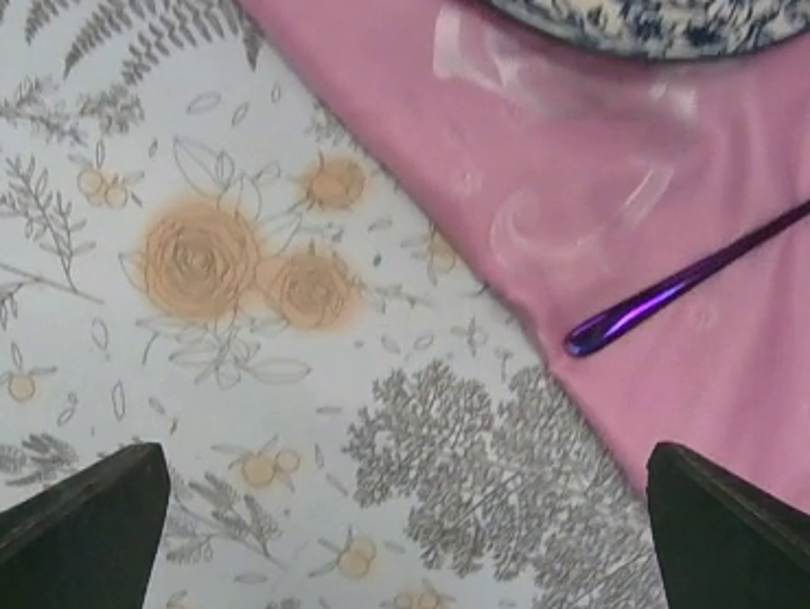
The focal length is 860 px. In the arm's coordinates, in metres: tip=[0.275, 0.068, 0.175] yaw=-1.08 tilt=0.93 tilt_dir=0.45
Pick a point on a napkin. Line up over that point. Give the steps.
Napkin: pixel (579, 174)
Spot straight below the gripper: (390, 432)
Gap right in the picture ≈ 0.067 m
Gap up in the picture ≈ 0.091 m
Picture right, in the arm's axes = (cos(yaw), sin(yaw)) = (cos(-1.08), sin(-1.08)) = (0.471, -0.882)
Picture up, in the arm's axes = (-sin(yaw), cos(yaw)) = (0.882, 0.471)
Move = gap right × picture right + gap up × picture up = 0.067 × (0.471, -0.882) + 0.091 × (0.882, 0.471) = (0.112, -0.016) m
Goal = tip + move = (0.275, 0.068) + (0.112, -0.016) = (0.387, 0.052) m
Distance to move = √(0.112² + (-0.016)²) = 0.113 m
Lined up before the move (within 0.02 m)? 0.113 ≥ 0.02, so no
